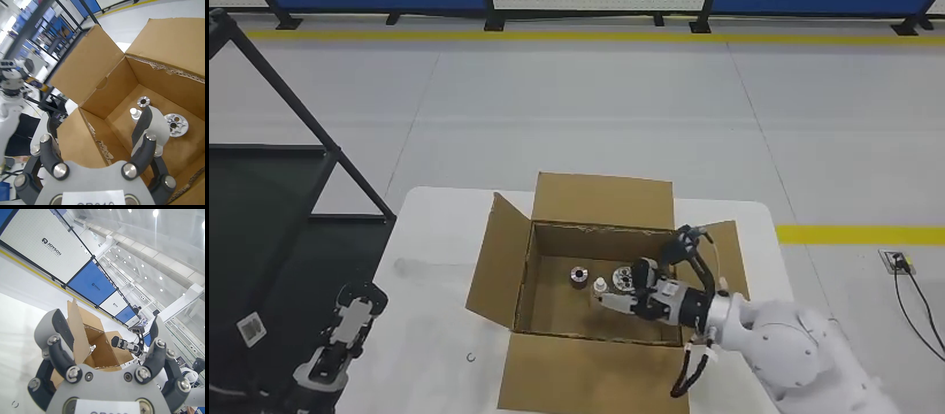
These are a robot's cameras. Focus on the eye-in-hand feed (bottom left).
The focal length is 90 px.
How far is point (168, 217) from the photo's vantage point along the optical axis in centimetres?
523.3

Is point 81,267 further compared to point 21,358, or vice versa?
point 81,267

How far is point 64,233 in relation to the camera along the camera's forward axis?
179.8 centimetres

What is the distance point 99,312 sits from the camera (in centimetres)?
377.1

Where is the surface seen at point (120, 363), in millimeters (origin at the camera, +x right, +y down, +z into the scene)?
(102, 303, 526)

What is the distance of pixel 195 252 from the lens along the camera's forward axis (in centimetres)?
549.4

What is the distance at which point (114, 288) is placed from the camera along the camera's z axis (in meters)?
3.44

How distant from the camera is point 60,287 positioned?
8.087 ft

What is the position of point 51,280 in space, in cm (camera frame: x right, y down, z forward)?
(-127.8, -78.6, 235.3)

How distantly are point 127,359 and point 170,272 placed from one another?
9.03 m

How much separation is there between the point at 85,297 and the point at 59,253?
4.755 feet

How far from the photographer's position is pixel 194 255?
5649mm

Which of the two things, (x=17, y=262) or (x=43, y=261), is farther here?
(x=43, y=261)

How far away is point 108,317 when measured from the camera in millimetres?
4424

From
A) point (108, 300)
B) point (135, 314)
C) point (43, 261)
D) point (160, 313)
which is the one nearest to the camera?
point (43, 261)

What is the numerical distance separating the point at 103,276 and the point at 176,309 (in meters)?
6.65

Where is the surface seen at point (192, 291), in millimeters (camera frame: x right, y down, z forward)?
(6191, -1394, 5726)

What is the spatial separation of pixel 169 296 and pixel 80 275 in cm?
829.8

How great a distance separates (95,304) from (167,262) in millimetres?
7136

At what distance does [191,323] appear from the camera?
7691mm

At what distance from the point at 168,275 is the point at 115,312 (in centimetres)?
638.8

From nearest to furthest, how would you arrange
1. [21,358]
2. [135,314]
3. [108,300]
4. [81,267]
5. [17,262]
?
[21,358]
[17,262]
[81,267]
[108,300]
[135,314]

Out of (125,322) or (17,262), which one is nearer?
(17,262)
